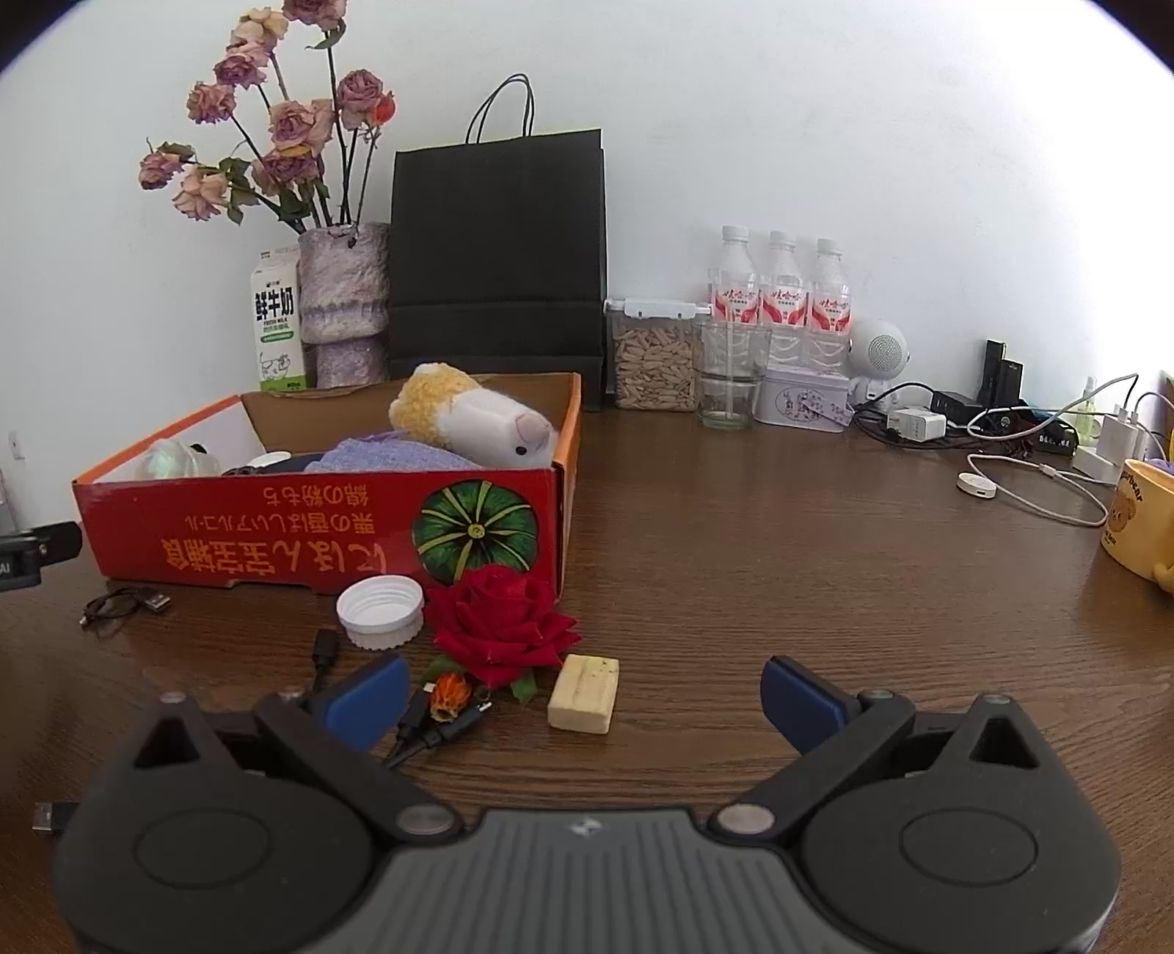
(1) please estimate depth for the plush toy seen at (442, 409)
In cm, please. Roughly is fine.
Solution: About 34 cm from the camera.
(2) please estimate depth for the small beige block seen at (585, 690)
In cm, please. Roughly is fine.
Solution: About 19 cm from the camera.
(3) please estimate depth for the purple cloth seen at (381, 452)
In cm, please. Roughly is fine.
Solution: About 31 cm from the camera.
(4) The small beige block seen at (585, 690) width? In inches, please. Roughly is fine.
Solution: The small beige block seen at (585, 690): about 1 in.
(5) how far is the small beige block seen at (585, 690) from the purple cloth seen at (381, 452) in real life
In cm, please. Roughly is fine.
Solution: I'd say 20 cm.
